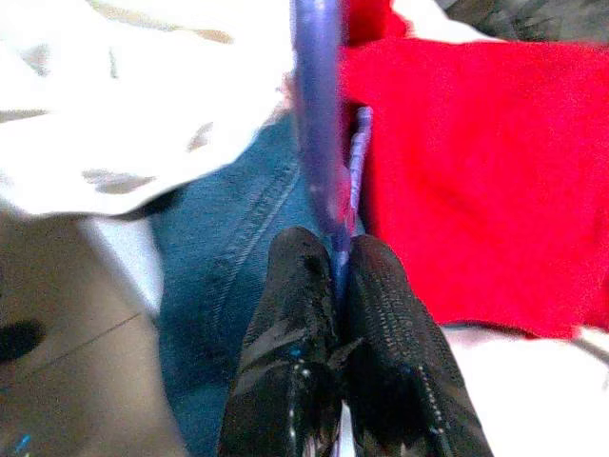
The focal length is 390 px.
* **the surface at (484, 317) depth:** 186 mm
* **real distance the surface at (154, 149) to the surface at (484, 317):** 184 mm
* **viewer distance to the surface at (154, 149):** 193 mm
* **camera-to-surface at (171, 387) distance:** 176 mm
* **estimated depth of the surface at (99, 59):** 200 mm
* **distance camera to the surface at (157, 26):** 204 mm
